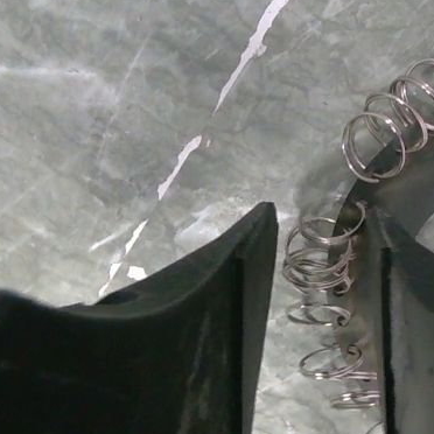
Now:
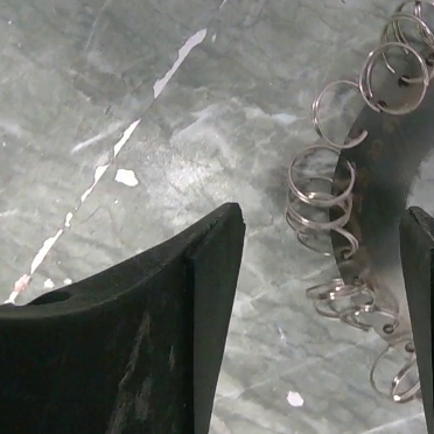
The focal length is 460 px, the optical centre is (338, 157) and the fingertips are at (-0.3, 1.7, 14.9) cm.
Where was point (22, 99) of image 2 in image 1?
[47, 204]
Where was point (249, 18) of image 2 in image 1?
[239, 123]
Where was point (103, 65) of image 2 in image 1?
[113, 172]
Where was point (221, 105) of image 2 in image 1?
[218, 205]
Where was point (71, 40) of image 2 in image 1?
[86, 150]
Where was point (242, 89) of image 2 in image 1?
[236, 189]
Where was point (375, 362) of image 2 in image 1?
out of view
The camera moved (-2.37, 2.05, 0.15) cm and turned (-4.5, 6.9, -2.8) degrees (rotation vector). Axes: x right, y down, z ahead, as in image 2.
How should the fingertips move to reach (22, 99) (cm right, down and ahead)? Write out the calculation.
In image 1: (47, 204)
Lens distortion: small
With the camera's turn undone = (47, 204) rotated by (4.5, -6.9, 2.8) degrees = (-37, 153)
Shift in x = -37 - 22 = -59 px
Pixels from centre = -37 - 338 = -375 px
Depth = (focal length × move right - pixels from centre × move ahead) / shift = (460 × (-2.37) - (-375) × 0.15) / (-59) = (-1090.2 - (-56.25)) / (-59) = -1033.95 / (-59) = 17.5 cm
Right of the camera ≈ -12.2 cm
Down from the camera ≈ -2.2 cm
From the fingertips = (right, down, depth) - fingertips = (-12.2, -2.2, 17.5) - (-0.3, 1.7, 14.9) = (-11.9, -3.9, 2.6) cm
Would the fingertips close on that exact spot? no
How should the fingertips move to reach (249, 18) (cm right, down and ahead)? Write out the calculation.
In image 1: (239, 123)
Lens distortion: small
With the camera's turn undone = (239, 123) rotated by (4.5, -6.9, 2.8) degrees = (181, 78)
Shift in x = 181 - 249 = -68 px
Pixels from centre = 181 - 338 = -157 px
Depth = (focal length × move right - pixels from centre × move ahead) / shift = (460 × (-2.37) - (-157) × 0.15) / (-68) = (-1090.2 - (-23.55)) / (-68) = -1066.65 / (-68) = 15.7 cm
Right of the camera = (x - centre x) × depth / focal length = (249 - 338) × 15.7 / 460 = -3.0 cm
Down from the camera = (y - centre y) × depth / focal length = (18 - 157) × 15.7 / 460 = -4.7 cm
From the fingertips = (right, down, depth) - fingertips = (-3.0, -4.7, 15.7) - (-0.3, 1.7, 14.9) = (-2.7, -6.4, 0.8) cm
Would the fingertips close on that exact spot? no
